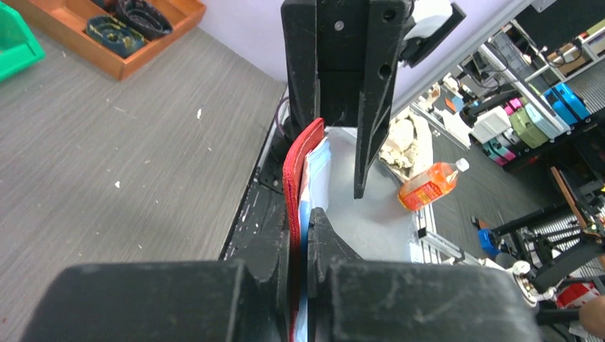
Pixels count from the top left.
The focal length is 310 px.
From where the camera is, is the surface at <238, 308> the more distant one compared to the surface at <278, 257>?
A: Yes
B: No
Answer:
B
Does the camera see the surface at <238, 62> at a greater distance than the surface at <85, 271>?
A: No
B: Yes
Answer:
B
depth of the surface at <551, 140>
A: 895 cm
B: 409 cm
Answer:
B
